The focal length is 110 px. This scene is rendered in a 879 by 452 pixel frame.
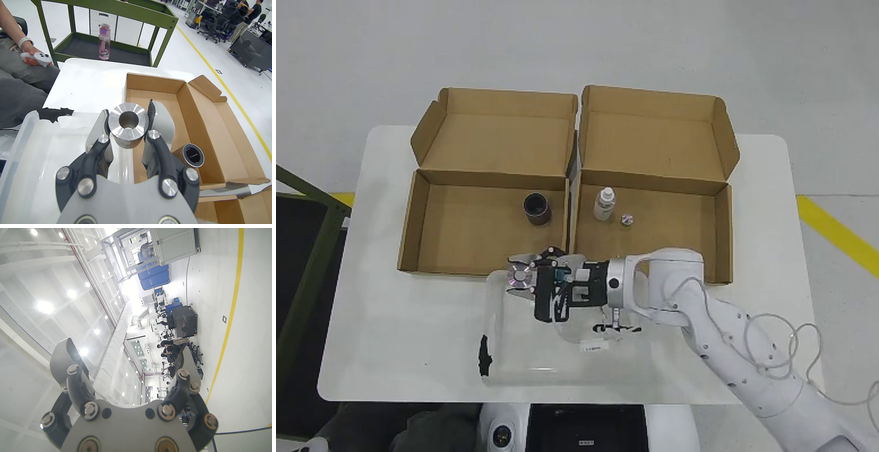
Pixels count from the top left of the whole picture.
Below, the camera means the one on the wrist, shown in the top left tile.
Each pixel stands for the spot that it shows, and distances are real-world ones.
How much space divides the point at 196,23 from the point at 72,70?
4324mm

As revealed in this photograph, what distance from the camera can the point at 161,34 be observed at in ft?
7.969

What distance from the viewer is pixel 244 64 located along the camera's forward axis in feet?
8.437

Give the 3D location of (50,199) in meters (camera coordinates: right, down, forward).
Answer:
(-0.174, 0.178, 0.208)

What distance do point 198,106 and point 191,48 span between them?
2641mm

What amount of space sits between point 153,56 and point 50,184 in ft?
6.511

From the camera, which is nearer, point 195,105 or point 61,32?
point 195,105

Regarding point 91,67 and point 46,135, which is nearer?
point 46,135

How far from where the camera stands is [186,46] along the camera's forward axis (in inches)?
92.38

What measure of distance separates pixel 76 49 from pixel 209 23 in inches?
150.05

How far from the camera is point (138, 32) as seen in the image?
5.305 ft

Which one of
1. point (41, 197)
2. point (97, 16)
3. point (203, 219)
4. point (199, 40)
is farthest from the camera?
point (199, 40)

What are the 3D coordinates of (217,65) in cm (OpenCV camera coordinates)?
(163.3, -92.4, 216.2)

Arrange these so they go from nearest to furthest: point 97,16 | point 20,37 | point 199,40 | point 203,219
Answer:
point 203,219 → point 20,37 → point 97,16 → point 199,40

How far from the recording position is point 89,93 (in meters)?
0.374

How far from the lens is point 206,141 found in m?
0.287

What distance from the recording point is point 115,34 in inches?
64.52

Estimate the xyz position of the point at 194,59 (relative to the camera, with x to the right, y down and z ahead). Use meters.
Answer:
(1.087, -0.986, 2.060)

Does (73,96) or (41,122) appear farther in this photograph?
(73,96)

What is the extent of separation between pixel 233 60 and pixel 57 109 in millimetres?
3694

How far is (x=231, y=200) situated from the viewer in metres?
0.222

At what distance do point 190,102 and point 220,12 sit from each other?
13.950 feet

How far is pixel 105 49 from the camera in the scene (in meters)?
0.751
